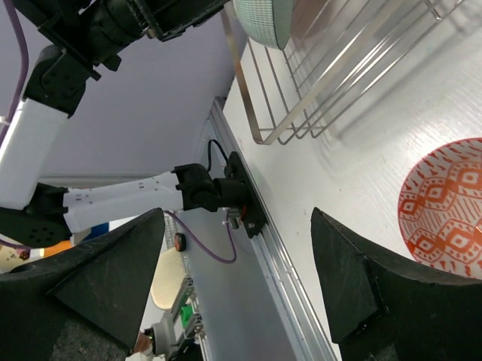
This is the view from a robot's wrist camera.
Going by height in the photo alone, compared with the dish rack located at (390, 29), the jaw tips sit lower.
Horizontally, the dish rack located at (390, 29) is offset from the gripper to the right.
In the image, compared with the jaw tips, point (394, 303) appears lower.
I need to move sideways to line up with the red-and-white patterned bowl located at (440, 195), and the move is 17.3 cm to the right.
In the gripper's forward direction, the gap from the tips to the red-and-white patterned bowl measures 7.3 cm.
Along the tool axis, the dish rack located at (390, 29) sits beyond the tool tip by 26.6 cm.
